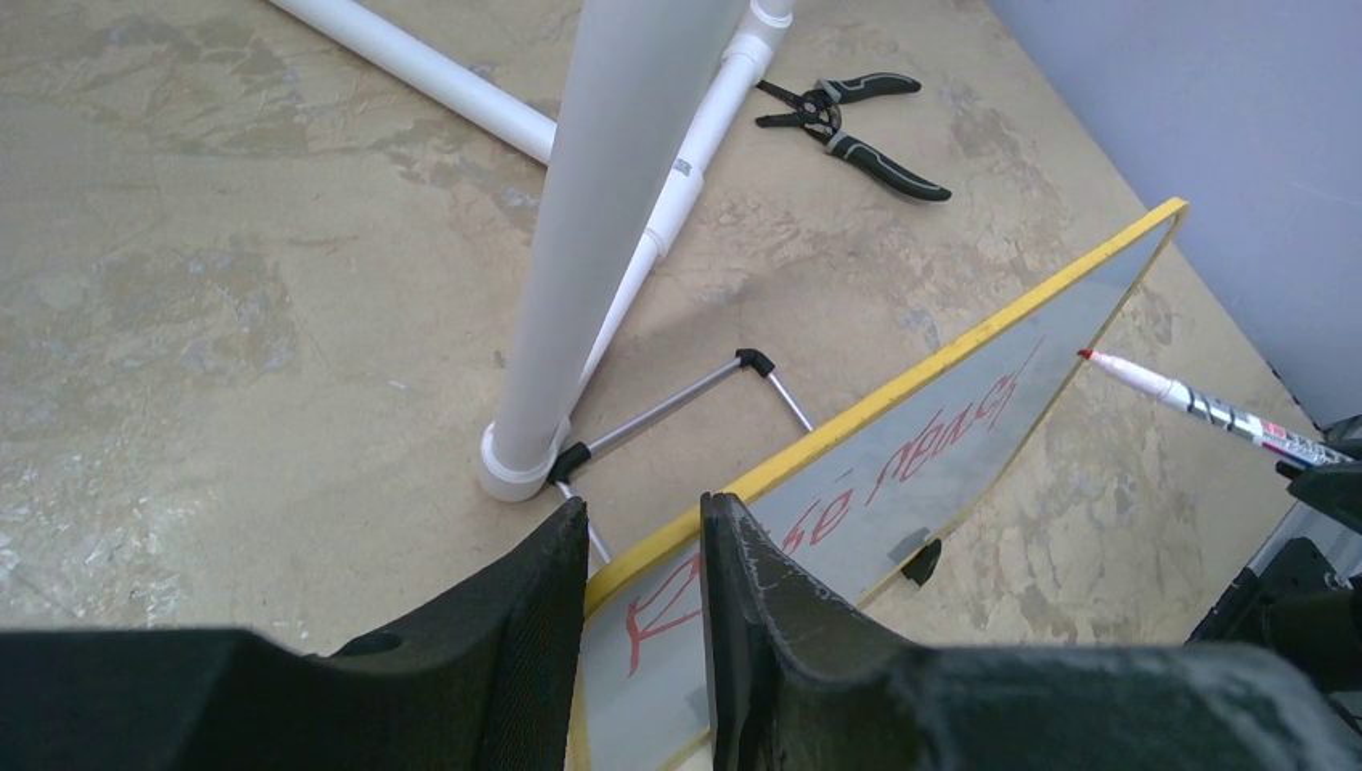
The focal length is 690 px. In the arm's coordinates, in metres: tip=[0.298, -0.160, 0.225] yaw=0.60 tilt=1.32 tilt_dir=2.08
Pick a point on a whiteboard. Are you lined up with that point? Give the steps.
Whiteboard: pixel (877, 481)
Going straight down, the gripper lands at: (530, 628)
Gap right in the picture ≈ 0.087 m
Gap up in the picture ≈ 0.029 m
Picture right, in the arm's axes = (cos(yaw), sin(yaw)) = (cos(0.60), sin(0.60)) = (0.825, 0.565)
Picture up, in the arm's axes = (-sin(yaw), cos(yaw)) = (-0.565, 0.825)
Move = gap right × picture right + gap up × picture up = 0.087 × (0.825, 0.565) + 0.029 × (-0.565, 0.825) = (0.055, 0.073) m
Target = tip + move = (0.298, -0.160) + (0.055, 0.073) = (0.353, -0.087) m
Distance to move = √(0.055² + 0.073²) = 0.091 m
Lined up (within 0.02 m)? 0.091 ≥ 0.02, so no
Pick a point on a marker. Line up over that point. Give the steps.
Marker: pixel (1293, 448)
Going straight down, the gripper lands at: (530, 628)
Gap right in the picture ≈ 0.242 m
Gap up in the picture ≈ 0.046 m
Picture right, in the arm's axes = (cos(yaw), sin(yaw)) = (cos(0.60), sin(0.60)) = (0.825, 0.565)
Picture up, in the arm's axes = (-sin(yaw), cos(yaw)) = (-0.565, 0.825)
Move = gap right × picture right + gap up × picture up = 0.242 × (0.825, 0.565) + 0.046 × (-0.565, 0.825) = (0.174, 0.175) m
Target = tip + move = (0.298, -0.160) + (0.174, 0.175) = (0.472, 0.015) m
Distance to move = √(0.174² + 0.175²) = 0.247 m
Lined up already (within 0.02 m)? 0.247 ≥ 0.02, so no
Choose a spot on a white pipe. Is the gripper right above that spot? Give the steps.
White pipe: pixel (381, 36)
Going straight down, the gripper lands at: (530, 628)
Gap right in the picture ≈ -0.122 m
Gap up in the picture ≈ 0.315 m
Picture right, in the arm's axes = (cos(yaw), sin(yaw)) = (cos(0.60), sin(0.60)) = (0.825, 0.565)
Picture up, in the arm's axes = (-sin(yaw), cos(yaw)) = (-0.565, 0.825)
Move = gap right × picture right + gap up × picture up = -0.122 × (0.825, 0.565) + 0.315 × (-0.565, 0.825) = (-0.279, 0.191) m
Target = tip + move = (0.298, -0.160) + (-0.279, 0.191) = (0.019, 0.031) m
Distance to move = √((-0.279)² + 0.191²) = 0.338 m
Lined up (within 0.02 m)? 0.338 ≥ 0.02, so no
